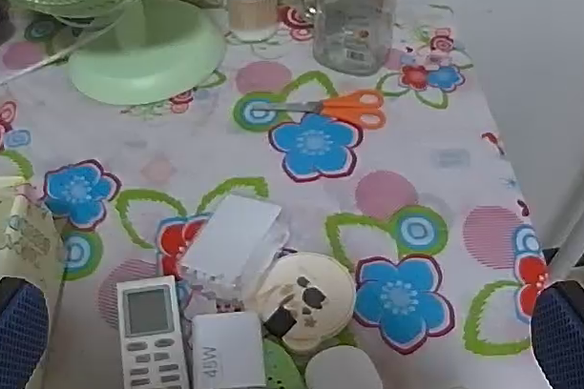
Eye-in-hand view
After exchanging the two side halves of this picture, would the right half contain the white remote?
yes
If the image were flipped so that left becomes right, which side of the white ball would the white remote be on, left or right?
right
